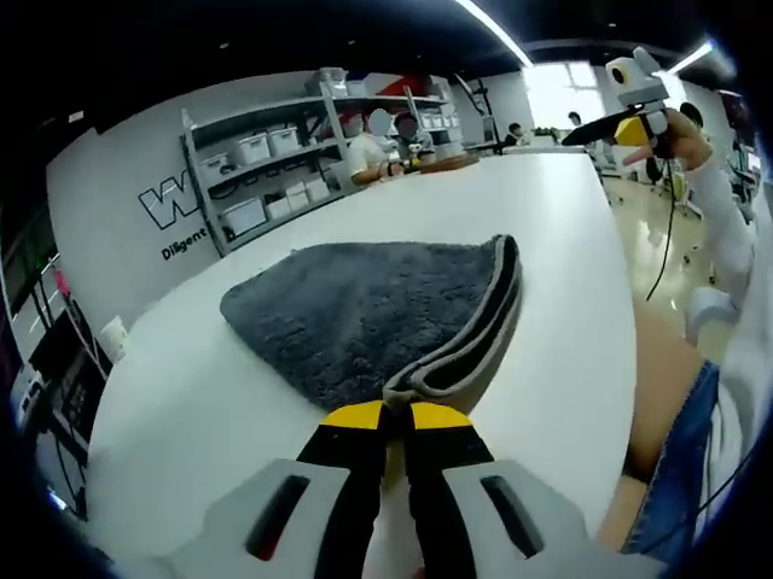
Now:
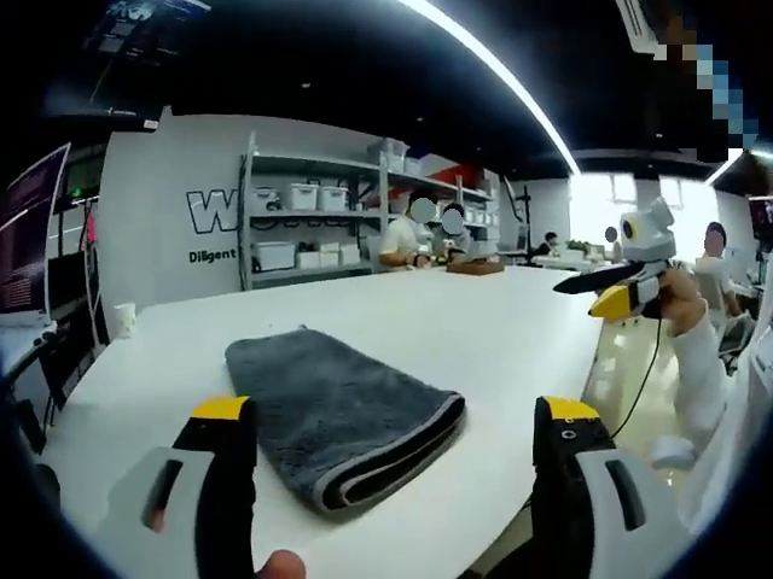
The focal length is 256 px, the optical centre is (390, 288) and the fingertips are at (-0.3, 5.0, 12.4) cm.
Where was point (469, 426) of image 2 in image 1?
[526, 282]
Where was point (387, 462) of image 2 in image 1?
[471, 337]
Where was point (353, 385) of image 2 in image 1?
[380, 271]
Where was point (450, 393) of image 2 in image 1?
[495, 239]
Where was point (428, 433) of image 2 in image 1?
[498, 293]
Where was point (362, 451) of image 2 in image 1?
[438, 333]
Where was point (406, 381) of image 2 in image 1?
[440, 250]
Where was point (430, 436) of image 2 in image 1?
[500, 296]
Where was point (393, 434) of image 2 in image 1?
[460, 305]
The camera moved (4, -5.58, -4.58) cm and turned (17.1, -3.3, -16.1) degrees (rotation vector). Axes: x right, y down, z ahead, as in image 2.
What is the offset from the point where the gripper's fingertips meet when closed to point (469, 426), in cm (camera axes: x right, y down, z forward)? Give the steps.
Same point in image 1: (526, 282)
Lens distortion: large, but it mostly cancels out here
Corrected for the turn = (526, 282) rotated by (-17.1, 3.3, 16.1) degrees = (539, 405)
Disparity in x = 539 − 469 = 70 px
Pixels from centre = 539 − 390 = 149 px
Depth = (focal length × move right − pixels from centre × move ahead) / disparity = (256 × 4 − 149 × (-4.58)) / 70 = (1024 − (-682.42)) / 70 = 1706.42 / 70 = 24.4 cm
Right of the camera ≈ 8.6 cm
Down from the camera ≈ 15.3 cm
From the fingertips = (right, down, depth) − fingertips = (8.6, 15.3, 24.4) − (-0.3, 5.0, 12.4) = (8.9, 10.3, 12.0) cm
Between the fingers? no
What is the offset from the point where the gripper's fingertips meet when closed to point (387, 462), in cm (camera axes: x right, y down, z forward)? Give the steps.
Same point in image 1: (471, 337)
Lens distortion: large, but it mostly cancels out here
Corrected for the turn = (471, 337) rotated by (-17.1, 3.3, 16.1) degrees = (468, 452)
Disparity in x = 468 − 387 = 81 px
Pixels from centre = 468 − 390 = 78 px
Depth = (focal length × move right − pixels from centre × move ahead) / disparity = (256 × 4 − 78 × (-4.58)) / 81 = (1024 − (-357.24)) / 81 = 1381.24 / 81 = 17.1 cm
Right of the camera ≈ -0.3 cm
Down from the camera ≈ 14.0 cm
From the fingertips = (right, down, depth) − fingertips = (-0.3, 14.0, 17.1) − (-0.3, 5.0, 12.4) = (0.0, 9.0, 4.7) cm
Between the fingers? no
